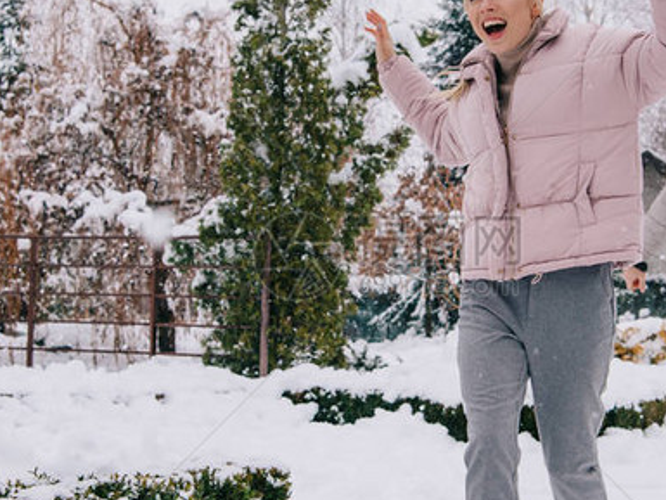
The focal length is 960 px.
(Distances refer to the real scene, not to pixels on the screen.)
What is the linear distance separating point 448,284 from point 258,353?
784cm

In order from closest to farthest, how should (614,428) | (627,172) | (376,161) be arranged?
1. (627,172)
2. (614,428)
3. (376,161)

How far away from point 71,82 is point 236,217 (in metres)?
8.51

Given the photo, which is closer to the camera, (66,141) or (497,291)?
(497,291)

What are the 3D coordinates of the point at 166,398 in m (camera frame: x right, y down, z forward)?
(-1.21, 1.09, 7.10)

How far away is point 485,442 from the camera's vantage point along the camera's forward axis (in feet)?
8.44

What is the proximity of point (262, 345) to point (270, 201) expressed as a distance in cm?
129

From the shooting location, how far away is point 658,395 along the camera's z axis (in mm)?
7025

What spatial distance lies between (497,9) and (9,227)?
12.1m

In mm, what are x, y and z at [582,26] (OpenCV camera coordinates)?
(708, -634, 2698)

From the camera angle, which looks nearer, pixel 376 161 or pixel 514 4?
pixel 514 4

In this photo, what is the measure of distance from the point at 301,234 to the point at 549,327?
6104mm

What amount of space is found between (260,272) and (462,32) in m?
13.3

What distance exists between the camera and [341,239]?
8.67 metres

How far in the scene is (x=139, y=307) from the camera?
14.3 m

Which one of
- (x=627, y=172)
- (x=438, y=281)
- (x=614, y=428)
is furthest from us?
(x=438, y=281)

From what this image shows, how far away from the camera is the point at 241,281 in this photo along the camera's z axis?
877 centimetres

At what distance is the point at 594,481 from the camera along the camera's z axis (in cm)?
263

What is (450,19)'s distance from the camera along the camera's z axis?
2096 cm

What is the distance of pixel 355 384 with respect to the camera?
690cm

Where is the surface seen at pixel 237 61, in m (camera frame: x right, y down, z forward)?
(-0.87, -1.75, 8.99)

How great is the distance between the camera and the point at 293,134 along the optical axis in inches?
342

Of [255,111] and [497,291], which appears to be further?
[255,111]
